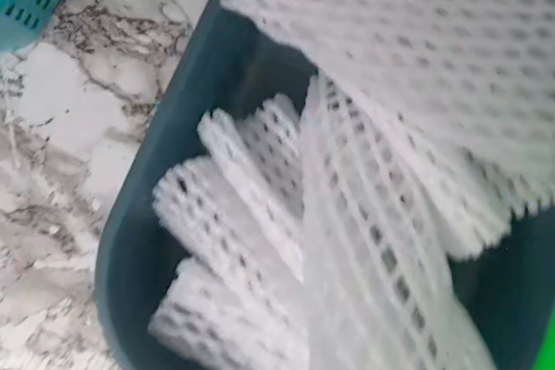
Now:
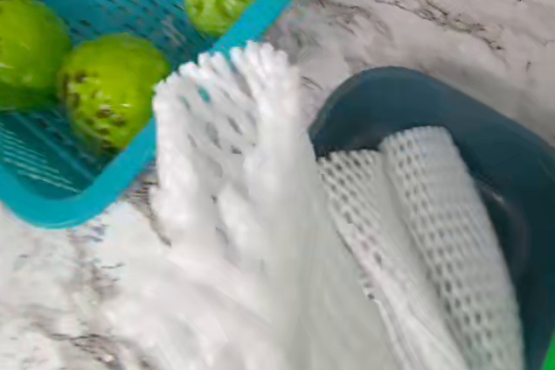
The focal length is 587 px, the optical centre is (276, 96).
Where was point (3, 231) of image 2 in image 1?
out of view
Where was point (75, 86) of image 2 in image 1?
out of view
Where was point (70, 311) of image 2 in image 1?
out of view
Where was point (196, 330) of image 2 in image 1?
moved
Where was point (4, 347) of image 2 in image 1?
out of view
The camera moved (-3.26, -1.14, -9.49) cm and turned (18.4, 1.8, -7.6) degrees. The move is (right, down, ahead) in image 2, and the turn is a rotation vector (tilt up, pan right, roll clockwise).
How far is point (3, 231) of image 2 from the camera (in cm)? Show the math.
In image 1: out of view, so can't triangulate
Depth by eye ≈ 38.7 cm
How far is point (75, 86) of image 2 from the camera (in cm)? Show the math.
In image 1: out of view, so can't triangulate
Depth by eye ≈ 34.5 cm
